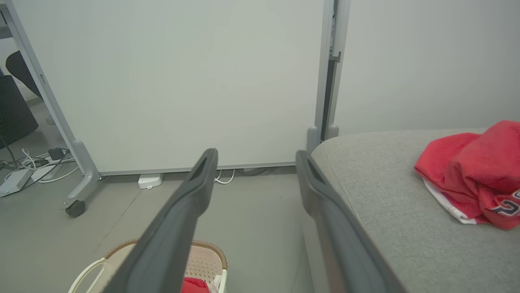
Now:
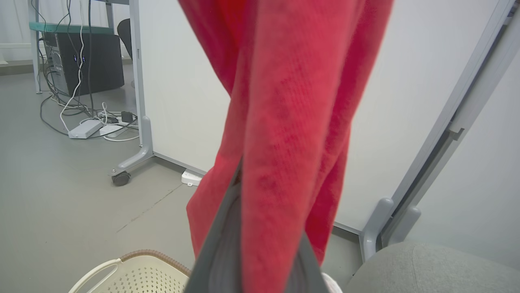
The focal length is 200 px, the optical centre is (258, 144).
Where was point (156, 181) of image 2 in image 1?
[114, 197]
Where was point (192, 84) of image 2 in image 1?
[111, 90]
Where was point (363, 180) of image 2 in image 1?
[290, 119]
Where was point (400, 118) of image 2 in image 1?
[295, 58]
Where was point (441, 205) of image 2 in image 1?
[350, 115]
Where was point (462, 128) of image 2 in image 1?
[339, 52]
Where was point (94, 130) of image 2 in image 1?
[25, 179]
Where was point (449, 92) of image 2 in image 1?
[320, 27]
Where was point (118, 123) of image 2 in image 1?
[49, 163]
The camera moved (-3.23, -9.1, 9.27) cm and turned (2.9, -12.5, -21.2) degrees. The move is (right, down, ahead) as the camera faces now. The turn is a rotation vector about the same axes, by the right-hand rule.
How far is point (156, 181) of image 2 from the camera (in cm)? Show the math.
In image 1: (114, 197)
Lens distortion: small
Without the rotation = (114, 197) rotated by (-2.9, 12.5, 21.2) degrees = (161, 158)
Shift in y = 158 − 181 = -23 px
Pixels from centre = 158 − 144 = 14 px
Depth = (focal length × move down − pixels from centre × move ahead) ÷ shift = (200 × (-9.1) − 14 × 9.27) ÷ (-23) = (-1820 − 129.78) ÷ (-23) = -1949.78 ÷ (-23) = 84.8 cm
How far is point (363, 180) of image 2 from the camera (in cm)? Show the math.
In image 1: (290, 119)
Lens distortion: small
Without the rotation = (290, 119) rotated by (-2.9, 12.5, 21.2) degrees = (342, 150)
Shift in y = 150 − 180 = -30 px
Pixels from centre = 150 − 144 = 6 px
Depth = (focal length × move down − pixels from centre × move ahead) ÷ shift = (200 × (-9.1) − 6 × 9.27) ÷ (-30) = (-1820 − 55.62) ÷ (-30) = -1875.62 ÷ (-30) = 62.5 cm
